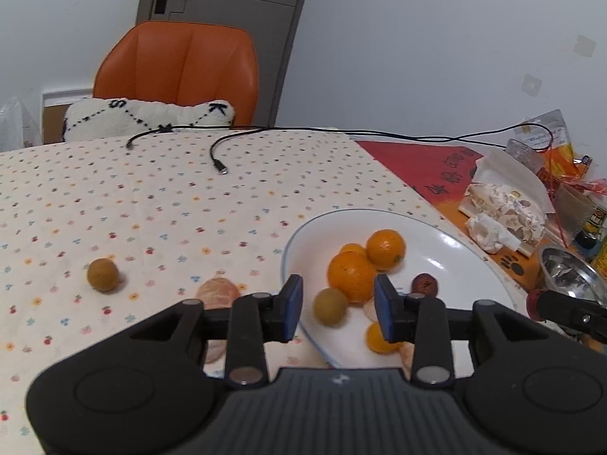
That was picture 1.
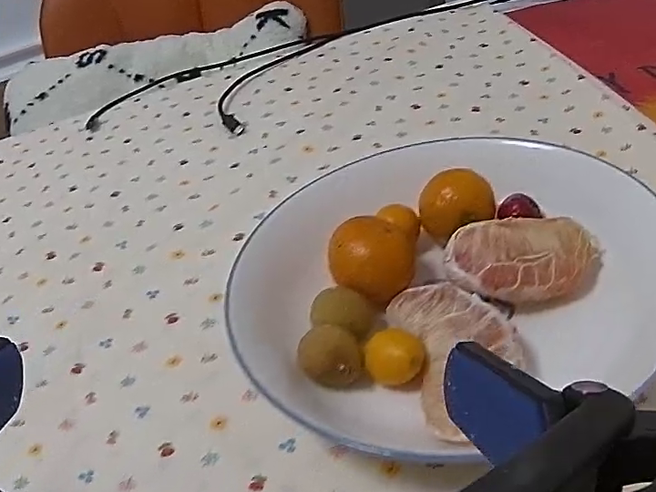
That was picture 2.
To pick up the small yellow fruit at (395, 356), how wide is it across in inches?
roughly 1.0 inches
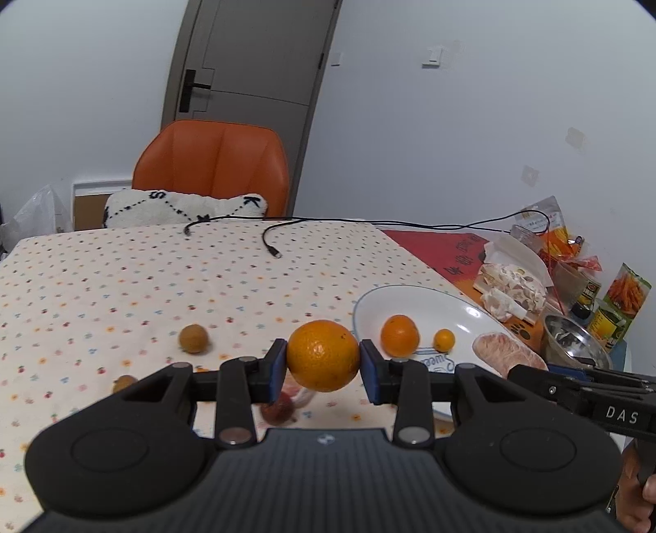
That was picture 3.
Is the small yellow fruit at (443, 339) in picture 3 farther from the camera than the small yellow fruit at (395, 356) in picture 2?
yes
